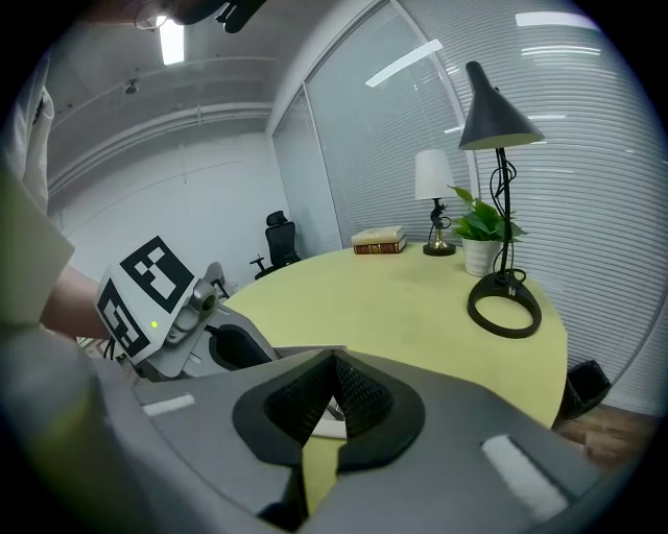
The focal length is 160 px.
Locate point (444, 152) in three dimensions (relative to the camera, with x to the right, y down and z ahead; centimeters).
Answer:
(38.2, -40.4, 40.3)

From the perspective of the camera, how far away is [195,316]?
116mm

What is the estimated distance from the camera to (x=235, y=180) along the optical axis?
1.882 meters

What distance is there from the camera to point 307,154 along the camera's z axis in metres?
1.403

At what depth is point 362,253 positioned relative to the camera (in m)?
0.743

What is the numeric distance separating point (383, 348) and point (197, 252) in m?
2.544

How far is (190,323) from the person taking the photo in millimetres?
109

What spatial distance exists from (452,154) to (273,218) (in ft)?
6.789

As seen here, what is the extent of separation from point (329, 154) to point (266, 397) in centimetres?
152.6

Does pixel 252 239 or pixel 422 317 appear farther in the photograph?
pixel 252 239

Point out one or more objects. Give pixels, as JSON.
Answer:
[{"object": "case", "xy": [329, 425]}]

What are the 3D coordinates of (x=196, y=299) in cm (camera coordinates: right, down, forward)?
(-12.3, 2.7, 11.4)

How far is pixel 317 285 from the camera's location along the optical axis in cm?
51.0

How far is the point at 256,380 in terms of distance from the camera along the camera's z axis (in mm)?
61

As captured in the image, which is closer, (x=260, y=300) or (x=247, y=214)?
(x=260, y=300)

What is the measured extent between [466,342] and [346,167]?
1.284m

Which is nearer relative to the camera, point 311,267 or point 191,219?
point 311,267

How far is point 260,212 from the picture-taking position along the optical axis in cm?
213.2
